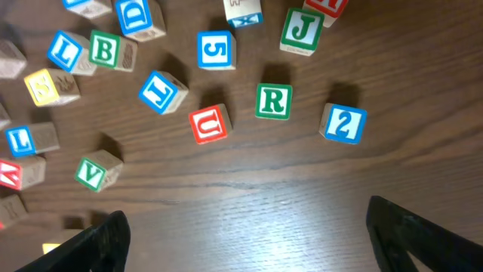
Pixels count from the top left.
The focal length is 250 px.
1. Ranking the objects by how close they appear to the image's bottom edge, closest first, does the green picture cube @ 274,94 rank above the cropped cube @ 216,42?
yes
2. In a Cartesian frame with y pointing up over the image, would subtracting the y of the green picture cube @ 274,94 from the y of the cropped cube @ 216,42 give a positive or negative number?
positive
